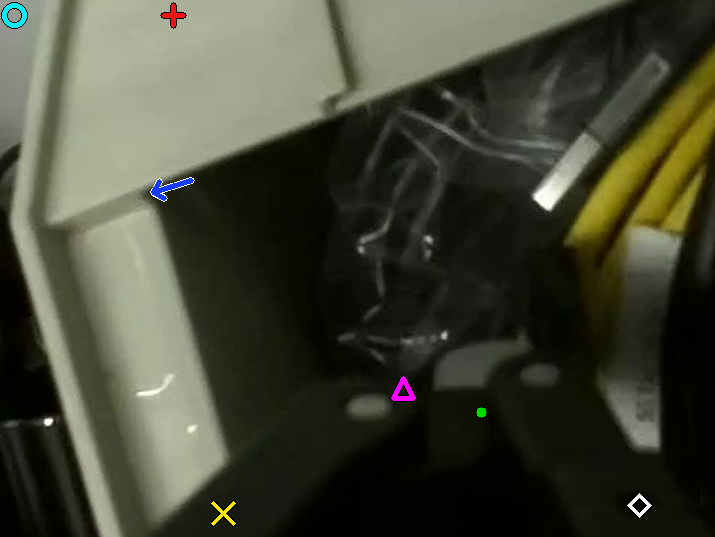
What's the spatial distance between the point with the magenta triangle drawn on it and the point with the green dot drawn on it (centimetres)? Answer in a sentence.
The straight-line distance between the point with the magenta triangle drawn on it and the point with the green dot drawn on it is 1.0 centimetres.
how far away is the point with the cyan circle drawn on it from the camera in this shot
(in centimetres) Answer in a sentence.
The depth of the point with the cyan circle drawn on it is 28.3 centimetres.
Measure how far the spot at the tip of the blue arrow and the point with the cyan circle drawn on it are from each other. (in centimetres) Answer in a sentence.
Going straight from the spot at the tip of the blue arrow to the point with the cyan circle drawn on it covers 10.8 centimetres.
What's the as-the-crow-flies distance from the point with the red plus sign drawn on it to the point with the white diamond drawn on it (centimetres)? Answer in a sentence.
The point with the red plus sign drawn on it and the point with the white diamond drawn on it are 14.2 centimetres apart.
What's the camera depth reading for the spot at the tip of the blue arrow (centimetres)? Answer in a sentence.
From the lens, the spot at the tip of the blue arrow is about 19.8 centimetres away.
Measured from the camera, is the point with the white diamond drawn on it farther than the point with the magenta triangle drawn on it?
No.
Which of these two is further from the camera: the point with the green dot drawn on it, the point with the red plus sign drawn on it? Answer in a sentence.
Seen from the camera, of the point with the green dot drawn on it and the point with the red plus sign drawn on it the further one is the point with the red plus sign drawn on it.
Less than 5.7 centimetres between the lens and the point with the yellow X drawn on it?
No.
